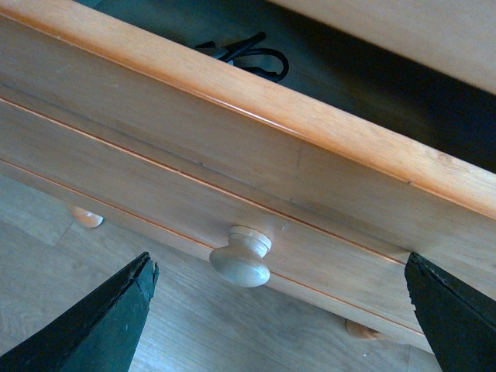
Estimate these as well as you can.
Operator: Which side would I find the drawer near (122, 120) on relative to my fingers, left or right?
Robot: Left.
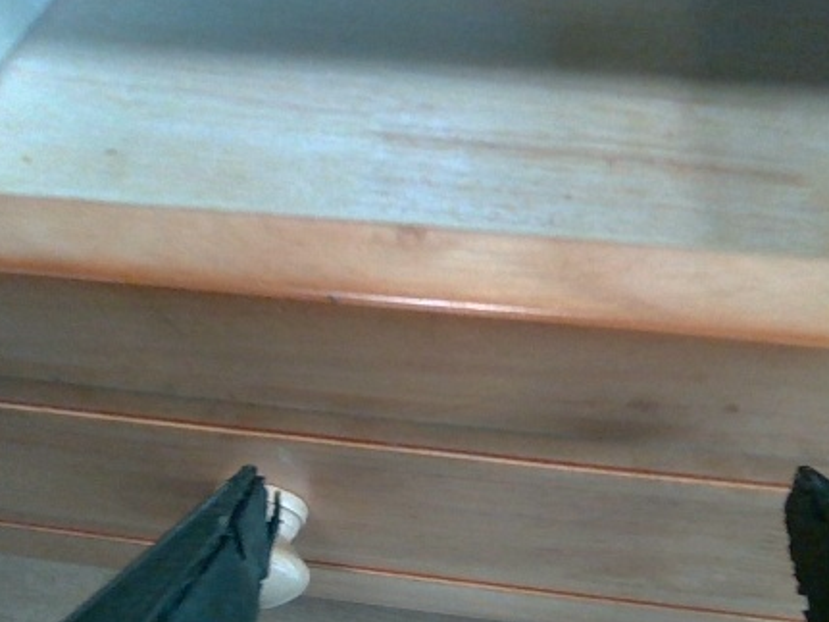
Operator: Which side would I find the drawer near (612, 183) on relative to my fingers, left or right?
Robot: Right.
